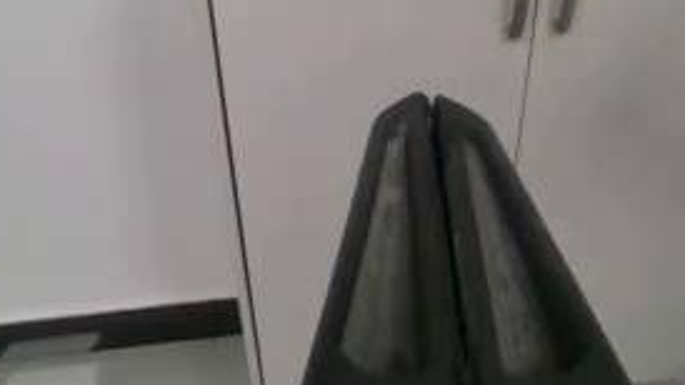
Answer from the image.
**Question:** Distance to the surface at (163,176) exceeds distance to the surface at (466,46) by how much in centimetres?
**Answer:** 46cm

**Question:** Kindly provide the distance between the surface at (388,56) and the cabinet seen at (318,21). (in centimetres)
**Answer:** 8cm

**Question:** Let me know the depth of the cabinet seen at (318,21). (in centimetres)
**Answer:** 76cm

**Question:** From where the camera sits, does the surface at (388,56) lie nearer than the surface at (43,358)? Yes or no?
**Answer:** yes

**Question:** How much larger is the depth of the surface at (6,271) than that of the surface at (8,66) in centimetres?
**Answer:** 25cm

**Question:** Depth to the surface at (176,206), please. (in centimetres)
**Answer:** 130cm

